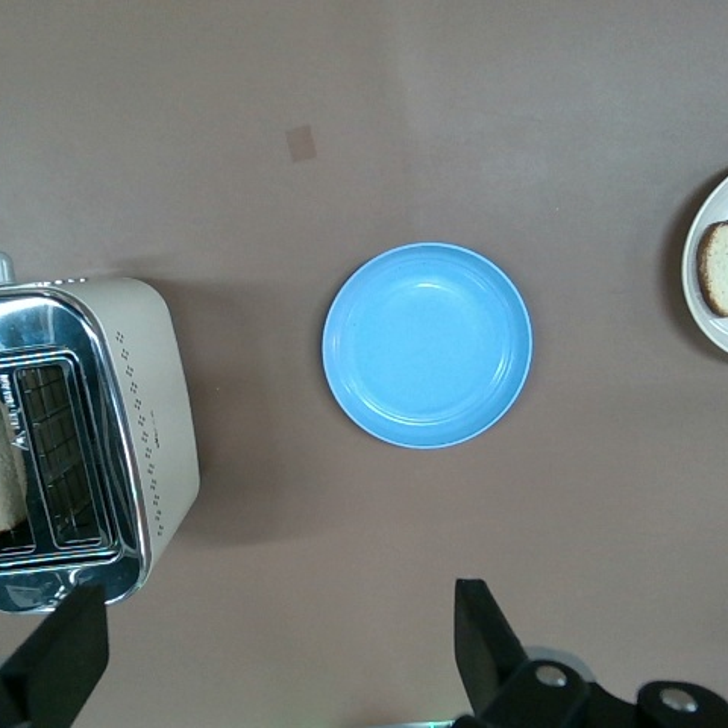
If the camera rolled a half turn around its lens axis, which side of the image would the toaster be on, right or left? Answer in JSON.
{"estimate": "right"}
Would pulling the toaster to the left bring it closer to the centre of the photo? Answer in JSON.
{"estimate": "no"}
